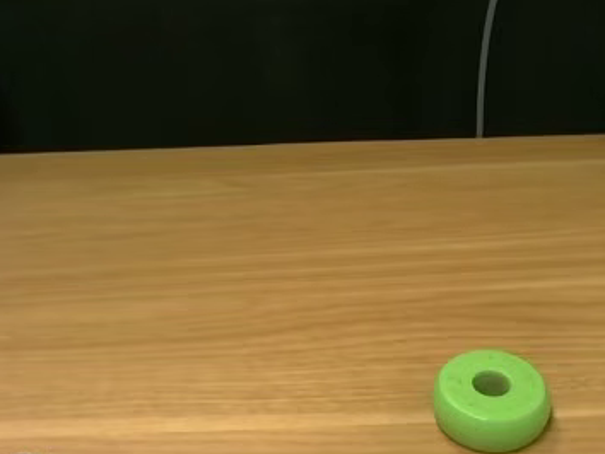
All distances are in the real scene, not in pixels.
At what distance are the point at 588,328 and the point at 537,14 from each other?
41.3 cm

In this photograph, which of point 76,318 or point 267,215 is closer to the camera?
point 76,318

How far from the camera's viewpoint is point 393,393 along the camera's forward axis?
32.0 cm

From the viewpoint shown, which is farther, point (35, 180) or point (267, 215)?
point (35, 180)

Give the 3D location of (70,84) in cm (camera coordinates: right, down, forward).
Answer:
(-24.3, -15.0, 73.3)

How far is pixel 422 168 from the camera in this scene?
55.2 centimetres

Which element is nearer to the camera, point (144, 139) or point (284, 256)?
point (284, 256)

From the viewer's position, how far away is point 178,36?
0.70 meters

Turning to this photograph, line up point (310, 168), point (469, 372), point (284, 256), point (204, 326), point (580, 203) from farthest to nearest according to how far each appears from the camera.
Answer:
point (310, 168) > point (580, 203) > point (284, 256) > point (204, 326) > point (469, 372)

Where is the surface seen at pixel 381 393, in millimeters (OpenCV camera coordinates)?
(39, 81, 320)

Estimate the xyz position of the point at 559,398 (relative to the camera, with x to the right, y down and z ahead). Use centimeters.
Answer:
(12.2, 8.2, 30.6)

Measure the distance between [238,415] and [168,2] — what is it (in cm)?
49.5

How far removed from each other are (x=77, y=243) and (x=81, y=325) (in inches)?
4.03

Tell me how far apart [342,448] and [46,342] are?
7.26 inches

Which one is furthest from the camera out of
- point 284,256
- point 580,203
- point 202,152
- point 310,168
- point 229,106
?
point 229,106

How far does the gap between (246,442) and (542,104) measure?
1.754 ft

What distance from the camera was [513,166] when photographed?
543 millimetres

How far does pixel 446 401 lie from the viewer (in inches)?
11.23

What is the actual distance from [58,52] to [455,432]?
0.60 m

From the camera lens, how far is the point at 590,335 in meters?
0.34

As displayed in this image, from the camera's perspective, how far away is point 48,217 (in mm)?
518

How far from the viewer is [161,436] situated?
308 mm

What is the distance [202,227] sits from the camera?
1.597ft
